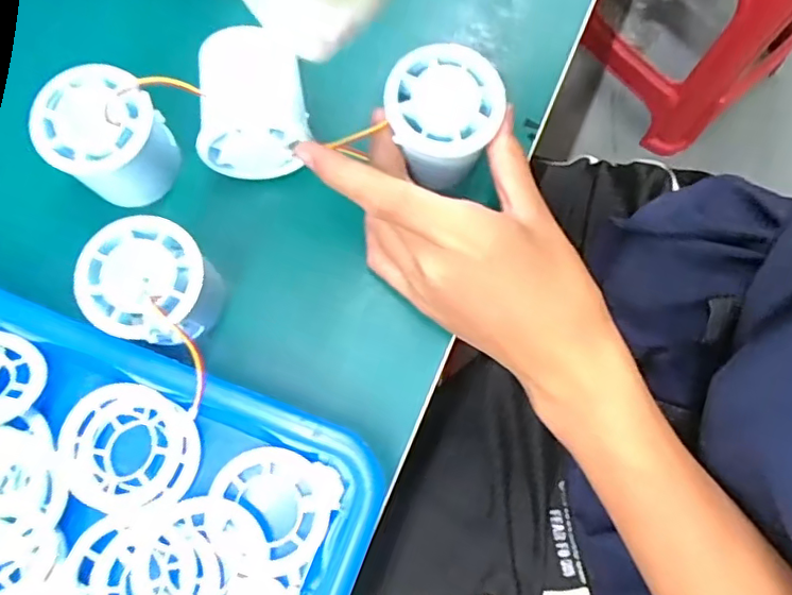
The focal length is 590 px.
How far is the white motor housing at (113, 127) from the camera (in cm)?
30.4
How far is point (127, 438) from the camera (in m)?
0.286
